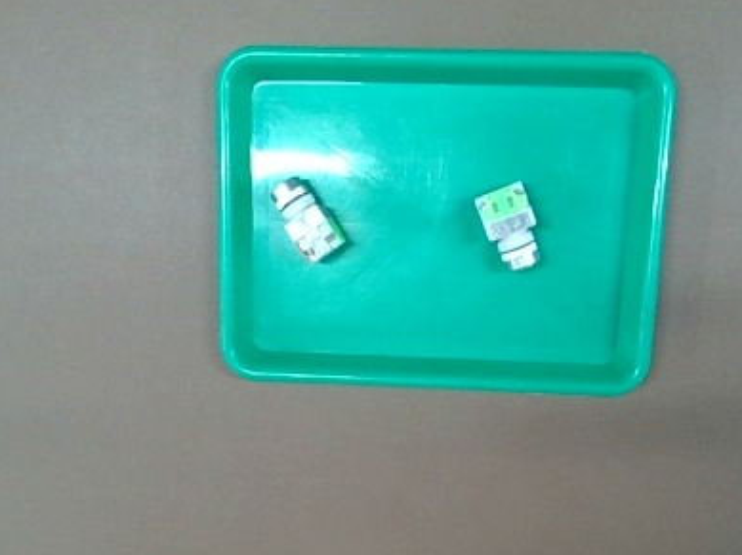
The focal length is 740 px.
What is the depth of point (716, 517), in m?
0.62
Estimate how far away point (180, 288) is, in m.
0.61
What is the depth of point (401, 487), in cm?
63.1
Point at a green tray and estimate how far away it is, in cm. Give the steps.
Position in the image: (397, 134)
Endpoints: (219, 211), (662, 225)
Size in pixels = sqrt((662 - 219)^2 + (225 - 211)^2) = 443 px
Real size: about 33.6 cm
Depth = focal length * real size / size in pixels = 740 * 33.6 / 443 = 56.1 cm
